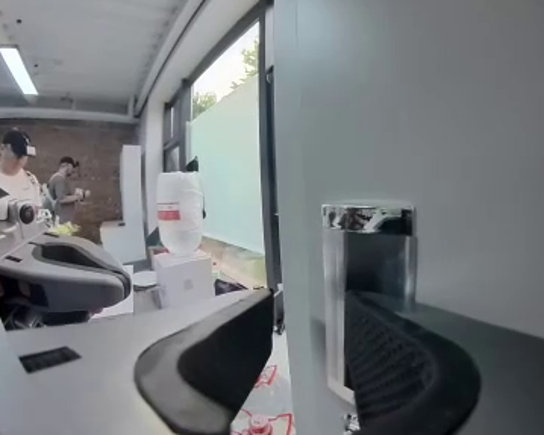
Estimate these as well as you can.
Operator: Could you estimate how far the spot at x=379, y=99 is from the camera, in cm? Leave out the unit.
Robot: 8
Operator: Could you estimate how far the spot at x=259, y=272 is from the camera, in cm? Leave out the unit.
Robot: 176
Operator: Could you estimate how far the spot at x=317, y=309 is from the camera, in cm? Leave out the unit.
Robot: 13
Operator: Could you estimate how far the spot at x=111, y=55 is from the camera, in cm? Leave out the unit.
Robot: 215
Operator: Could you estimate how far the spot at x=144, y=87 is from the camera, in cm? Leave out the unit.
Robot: 280
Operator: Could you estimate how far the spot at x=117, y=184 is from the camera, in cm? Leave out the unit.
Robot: 388
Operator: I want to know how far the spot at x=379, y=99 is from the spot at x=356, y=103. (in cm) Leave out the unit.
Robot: 1
